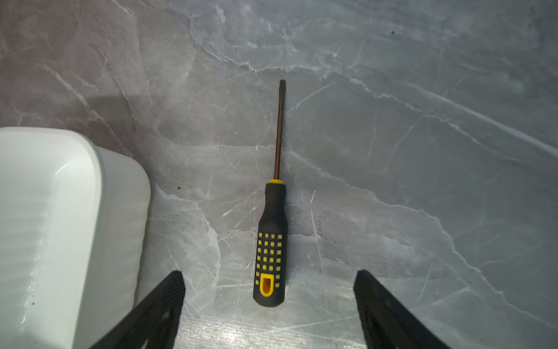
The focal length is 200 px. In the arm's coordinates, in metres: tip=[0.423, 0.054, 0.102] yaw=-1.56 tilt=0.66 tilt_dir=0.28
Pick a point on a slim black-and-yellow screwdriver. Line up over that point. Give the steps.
Slim black-and-yellow screwdriver: pixel (272, 241)
Spot straight below the gripper: (289, 249)
Error right in the picture: about -0.013 m
Error up in the picture: about 0.006 m
Picture right, in the arm's axes = (cos(yaw), sin(yaw)) = (cos(-1.56), sin(-1.56)) = (0.011, -1.000)
Picture up, in the arm's axes = (-sin(yaw), cos(yaw)) = (1.000, 0.011)
Move = error right * picture right + error up * picture up = -0.013 * (0.011, -1.000) + 0.006 * (1.000, 0.011) = (0.006, 0.013) m
Target = tip + move = (0.423, 0.054) + (0.006, 0.013) = (0.429, 0.067) m
Length of the move = sqrt(0.006^2 + 0.013^2) = 0.014 m
Lined up before the move (within 0.02 m)? 0.014 < 0.02, so yes
